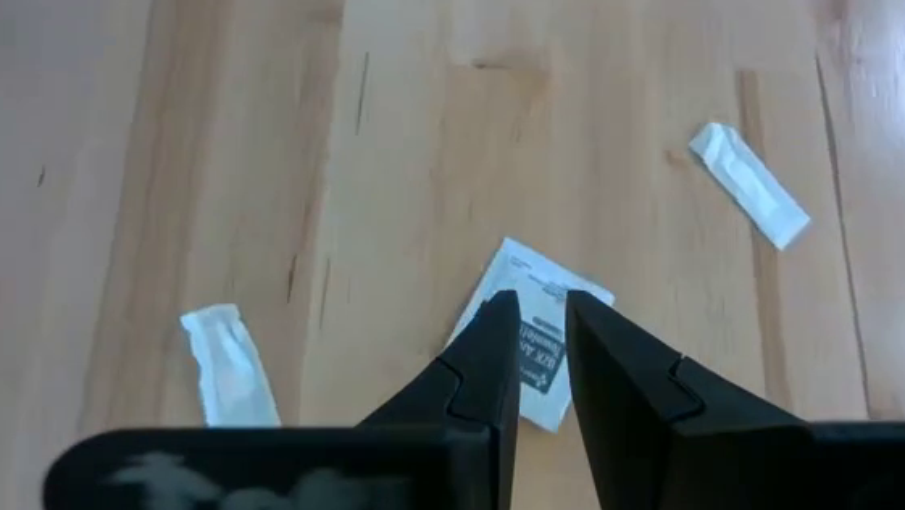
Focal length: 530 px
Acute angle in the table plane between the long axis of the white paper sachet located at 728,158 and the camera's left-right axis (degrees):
52 degrees
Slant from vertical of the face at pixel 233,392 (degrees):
89 degrees
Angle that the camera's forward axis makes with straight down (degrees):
12 degrees
